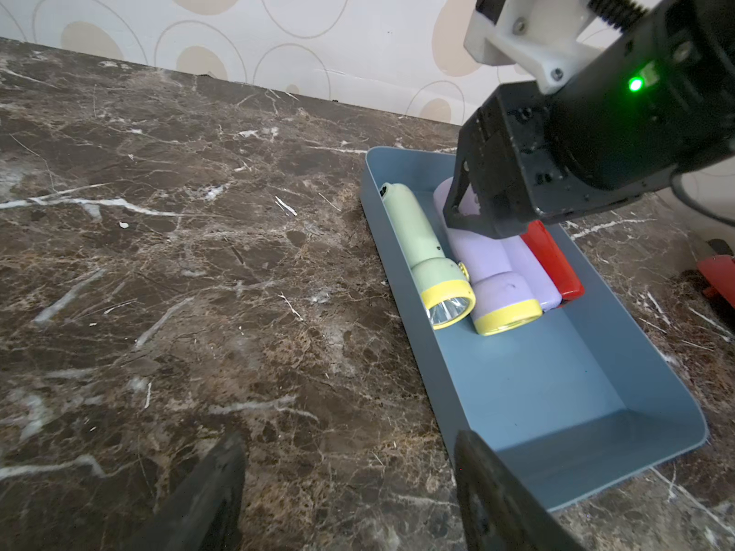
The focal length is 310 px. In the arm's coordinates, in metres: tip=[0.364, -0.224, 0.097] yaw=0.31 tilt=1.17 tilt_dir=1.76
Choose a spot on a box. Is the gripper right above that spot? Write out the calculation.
Box: at (579, 429)
Going straight down, the gripper lands at: (302, 488)
Gap right in the image ≈ 0.197 m
Gap up in the image ≈ 0.039 m
Image right, in the arm's axes = (cos(yaw), sin(yaw)) = (cos(0.31), sin(0.31)) = (0.952, 0.305)
Image up, in the arm's axes = (-sin(yaw), cos(yaw)) = (-0.305, 0.952)
Move = gap right * image right + gap up * image up = 0.197 * (0.952, 0.305) + 0.039 * (-0.305, 0.952) = (0.176, 0.097) m
New position = tip + move = (0.364, -0.224) + (0.176, 0.097) = (0.540, -0.127) m
Length of the move = sqrt(0.176^2 + 0.097^2) = 0.201 m
Lined up (within 0.02 m)? 0.201 >= 0.02, so no
